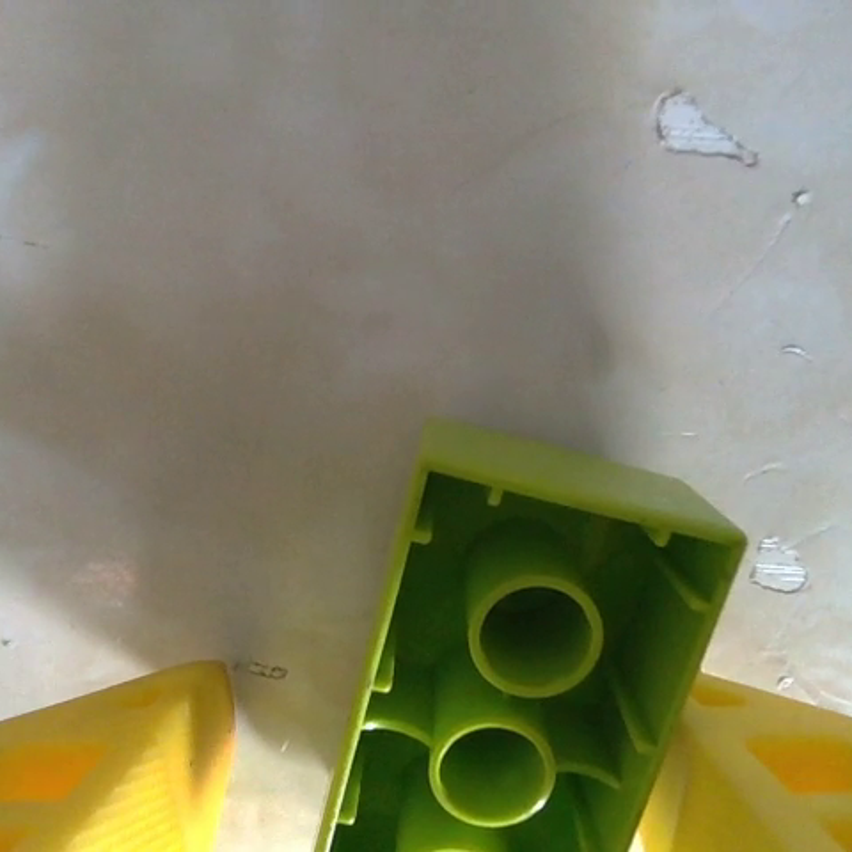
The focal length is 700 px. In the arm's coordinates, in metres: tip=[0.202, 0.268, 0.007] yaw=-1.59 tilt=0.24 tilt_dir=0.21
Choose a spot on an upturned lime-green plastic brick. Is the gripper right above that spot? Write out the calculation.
Upturned lime-green plastic brick: pixel (538, 648)
Going straight down, the gripper lands at: (427, 697)
Gap right in the picture ≈ 0.013 m
Gap up in the picture ≈ 0.014 m
Picture right, in the arm's axes = (cos(yaw), sin(yaw)) = (cos(-1.59), sin(-1.59)) = (-0.019, -1.000)
Picture up, in the arm's axes = (-sin(yaw), cos(yaw)) = (1.000, -0.019)
Move = gap right · picture right + gap up · picture up = 0.013 · (-0.019, -1.000) + 0.014 · (1.000, -0.019) = (0.014, -0.013) m
New position = tip + move = (0.202, 0.268) + (0.014, -0.013) = (0.216, 0.255) m
Distance to move = √(0.014² + (-0.013)²) = 0.019 m
Lined up (within 0.02 m)? 0.019 < 0.02, so yes
